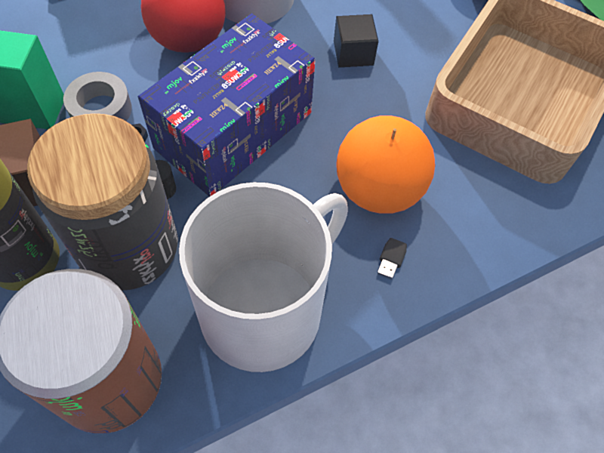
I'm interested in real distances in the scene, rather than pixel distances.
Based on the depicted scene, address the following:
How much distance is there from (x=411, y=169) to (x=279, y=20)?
0.795 feet

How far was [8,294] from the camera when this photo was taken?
0.463m

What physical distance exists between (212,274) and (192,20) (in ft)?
0.739

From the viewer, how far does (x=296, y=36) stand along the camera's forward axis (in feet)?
1.956

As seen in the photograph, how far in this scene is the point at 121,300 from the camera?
1.146 feet

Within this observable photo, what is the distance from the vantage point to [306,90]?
0.517 metres

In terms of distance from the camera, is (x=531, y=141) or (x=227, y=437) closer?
(x=531, y=141)

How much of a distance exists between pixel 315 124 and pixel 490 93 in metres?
0.163

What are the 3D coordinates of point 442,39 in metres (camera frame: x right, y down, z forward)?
(0.136, -0.180, 0.601)

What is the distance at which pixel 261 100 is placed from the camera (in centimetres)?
47.1

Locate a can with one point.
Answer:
(79, 351)

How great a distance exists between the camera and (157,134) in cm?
49.5

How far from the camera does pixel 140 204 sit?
38.6 cm

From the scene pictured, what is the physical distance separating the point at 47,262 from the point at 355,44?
315 millimetres

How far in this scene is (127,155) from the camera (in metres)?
0.379

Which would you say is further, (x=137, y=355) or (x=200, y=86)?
(x=200, y=86)

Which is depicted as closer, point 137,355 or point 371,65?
point 137,355

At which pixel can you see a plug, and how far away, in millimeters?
(392, 257), 480 millimeters

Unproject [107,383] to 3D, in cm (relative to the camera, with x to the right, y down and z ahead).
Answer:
(-10.6, 8.6, 33.9)
